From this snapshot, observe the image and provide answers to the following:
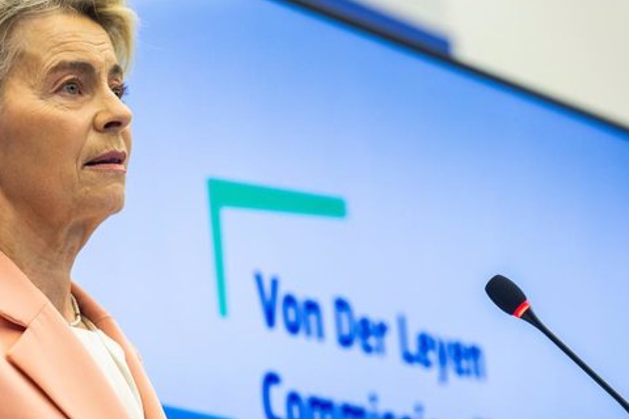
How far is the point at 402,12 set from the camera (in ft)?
26.8

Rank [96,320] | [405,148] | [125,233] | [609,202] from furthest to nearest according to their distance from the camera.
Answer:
[609,202] > [405,148] > [125,233] > [96,320]

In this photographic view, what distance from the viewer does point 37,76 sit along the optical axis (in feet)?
12.1

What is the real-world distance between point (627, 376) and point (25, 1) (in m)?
3.90

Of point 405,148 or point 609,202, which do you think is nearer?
point 405,148

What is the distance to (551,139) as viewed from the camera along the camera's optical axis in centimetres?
728

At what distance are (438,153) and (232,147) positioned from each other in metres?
1.20

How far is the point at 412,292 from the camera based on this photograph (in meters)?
6.27

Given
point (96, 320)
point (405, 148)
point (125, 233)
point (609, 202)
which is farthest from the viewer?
point (609, 202)

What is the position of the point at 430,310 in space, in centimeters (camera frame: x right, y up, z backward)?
(25, -22, -633)

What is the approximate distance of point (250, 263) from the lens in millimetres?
5454

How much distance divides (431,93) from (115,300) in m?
1.91

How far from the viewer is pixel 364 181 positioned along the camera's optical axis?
20.1 feet

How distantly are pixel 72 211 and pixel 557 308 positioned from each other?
3.52 m

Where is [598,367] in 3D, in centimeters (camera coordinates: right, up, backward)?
(70, -39, -720)

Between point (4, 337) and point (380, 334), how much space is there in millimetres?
2674

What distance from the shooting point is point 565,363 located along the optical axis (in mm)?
6993

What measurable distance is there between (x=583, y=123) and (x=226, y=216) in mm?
2375

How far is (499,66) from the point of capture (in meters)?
8.98

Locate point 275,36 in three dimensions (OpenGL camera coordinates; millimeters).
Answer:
(-77, 344, -5815)

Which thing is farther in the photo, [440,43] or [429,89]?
[440,43]

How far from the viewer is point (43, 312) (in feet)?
11.4

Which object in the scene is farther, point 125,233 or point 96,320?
point 125,233
